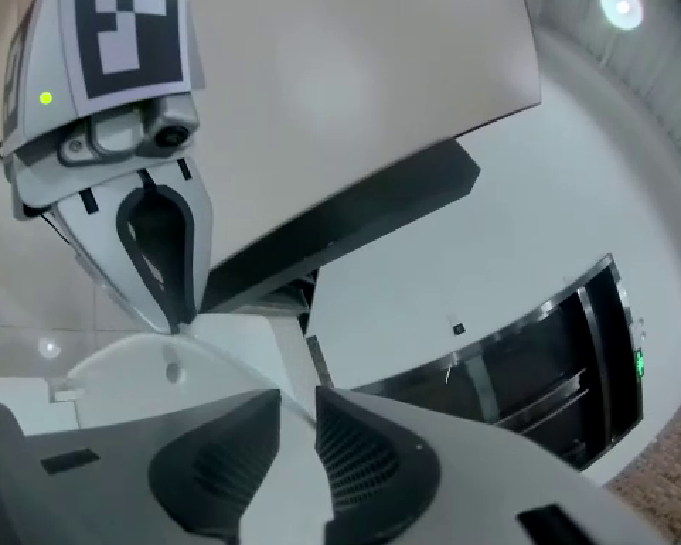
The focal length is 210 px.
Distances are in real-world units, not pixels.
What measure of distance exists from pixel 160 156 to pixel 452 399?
235.2cm

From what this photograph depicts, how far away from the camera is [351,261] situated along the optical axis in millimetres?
2099

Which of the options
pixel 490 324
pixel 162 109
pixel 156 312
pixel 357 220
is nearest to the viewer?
pixel 162 109

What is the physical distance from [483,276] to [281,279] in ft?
5.918

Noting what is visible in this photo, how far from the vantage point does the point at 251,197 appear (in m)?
0.619

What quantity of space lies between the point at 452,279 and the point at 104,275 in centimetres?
209.7

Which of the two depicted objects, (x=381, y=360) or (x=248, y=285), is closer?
(x=248, y=285)

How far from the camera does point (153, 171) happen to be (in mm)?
87

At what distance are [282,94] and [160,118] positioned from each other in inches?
21.20

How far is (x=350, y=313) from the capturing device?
200.2 cm

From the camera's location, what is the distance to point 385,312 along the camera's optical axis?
76.05 inches

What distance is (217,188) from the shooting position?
563 millimetres

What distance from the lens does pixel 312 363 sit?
193.2cm

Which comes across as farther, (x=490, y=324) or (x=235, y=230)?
(x=490, y=324)

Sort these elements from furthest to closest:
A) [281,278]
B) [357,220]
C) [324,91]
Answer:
[281,278] > [357,220] > [324,91]

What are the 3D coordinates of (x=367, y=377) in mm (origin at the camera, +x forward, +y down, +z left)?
(1843, 947, -269)

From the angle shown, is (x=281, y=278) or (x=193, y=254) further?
(x=281, y=278)

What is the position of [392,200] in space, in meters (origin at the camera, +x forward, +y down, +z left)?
(0.640, -0.217, -0.162)

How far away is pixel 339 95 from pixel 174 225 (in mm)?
582

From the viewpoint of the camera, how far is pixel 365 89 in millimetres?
486

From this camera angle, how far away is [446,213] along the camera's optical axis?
195.7 centimetres

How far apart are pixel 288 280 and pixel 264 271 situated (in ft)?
0.363

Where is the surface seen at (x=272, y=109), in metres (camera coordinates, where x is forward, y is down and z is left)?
(0.462, -0.427, 0.158)
